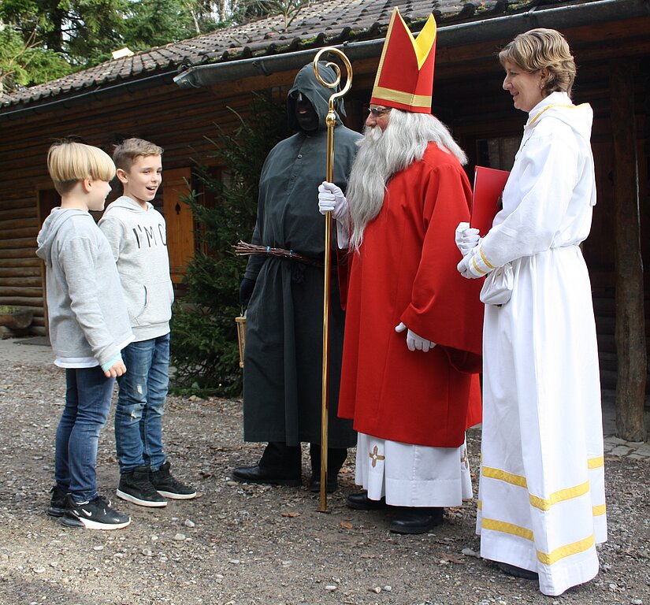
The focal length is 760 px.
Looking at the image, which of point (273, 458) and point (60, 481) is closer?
point (60, 481)

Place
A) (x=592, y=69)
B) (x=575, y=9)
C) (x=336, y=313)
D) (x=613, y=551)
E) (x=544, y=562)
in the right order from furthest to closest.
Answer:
(x=592, y=69)
(x=575, y=9)
(x=336, y=313)
(x=613, y=551)
(x=544, y=562)

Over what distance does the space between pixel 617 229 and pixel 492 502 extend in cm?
323

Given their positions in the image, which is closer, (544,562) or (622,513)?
(544,562)

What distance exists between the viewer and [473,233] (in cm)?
292

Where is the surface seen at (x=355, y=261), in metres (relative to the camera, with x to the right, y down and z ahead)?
(0.14, -0.19, 3.53)

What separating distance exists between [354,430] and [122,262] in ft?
4.43

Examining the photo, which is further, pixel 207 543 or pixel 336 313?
pixel 336 313

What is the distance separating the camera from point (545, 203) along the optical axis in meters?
2.67

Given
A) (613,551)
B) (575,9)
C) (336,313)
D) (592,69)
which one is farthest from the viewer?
(592,69)

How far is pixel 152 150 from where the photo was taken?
3.57m

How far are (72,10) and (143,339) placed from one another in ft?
61.5

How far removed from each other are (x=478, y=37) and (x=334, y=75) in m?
1.53

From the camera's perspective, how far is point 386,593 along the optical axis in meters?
2.79

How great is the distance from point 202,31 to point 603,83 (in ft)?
60.5

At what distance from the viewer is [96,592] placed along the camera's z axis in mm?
2746

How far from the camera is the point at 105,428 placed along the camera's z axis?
557cm

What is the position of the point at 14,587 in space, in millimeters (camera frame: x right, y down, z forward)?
(-1124, 1031, 2760)

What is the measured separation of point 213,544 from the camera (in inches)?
128

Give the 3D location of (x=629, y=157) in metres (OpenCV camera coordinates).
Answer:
(2.17, -1.03, 5.43)

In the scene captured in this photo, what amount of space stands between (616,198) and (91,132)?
759 cm

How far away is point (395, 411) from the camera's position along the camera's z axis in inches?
129

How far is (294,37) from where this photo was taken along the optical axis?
20.2 ft
